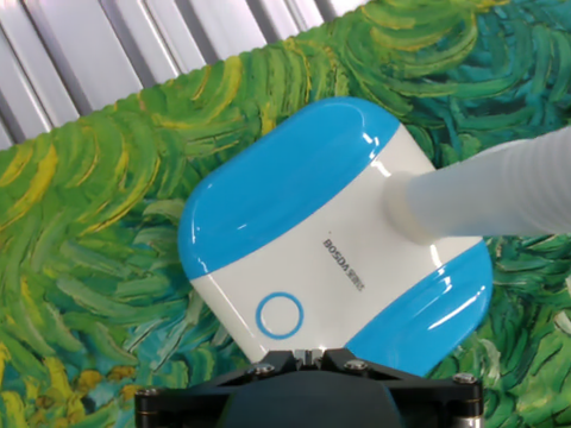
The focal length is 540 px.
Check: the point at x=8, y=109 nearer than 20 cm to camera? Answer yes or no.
no
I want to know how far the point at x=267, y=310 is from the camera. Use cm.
29.7 cm or so.
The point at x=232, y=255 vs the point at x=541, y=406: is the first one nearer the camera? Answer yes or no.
yes
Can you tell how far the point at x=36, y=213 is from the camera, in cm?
Estimated at 31.0 cm.
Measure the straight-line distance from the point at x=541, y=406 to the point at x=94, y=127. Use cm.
About 33.1 cm, straight-line.
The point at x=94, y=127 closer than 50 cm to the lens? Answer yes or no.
yes
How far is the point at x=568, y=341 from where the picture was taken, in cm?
The point at x=568, y=341 sits about 35.3 cm away.
